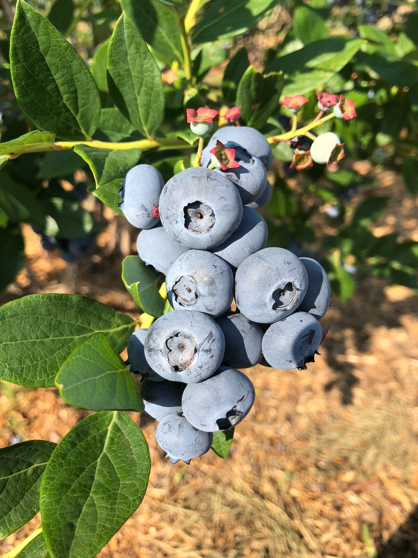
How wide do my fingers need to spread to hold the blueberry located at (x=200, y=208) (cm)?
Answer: I'd say 1.8 centimetres.
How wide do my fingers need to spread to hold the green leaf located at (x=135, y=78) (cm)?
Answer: I'd say 1.4 centimetres.
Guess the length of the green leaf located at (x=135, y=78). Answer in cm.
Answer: 3.2 centimetres or so.
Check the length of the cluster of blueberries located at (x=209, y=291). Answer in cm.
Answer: My estimate is 7.0 centimetres.
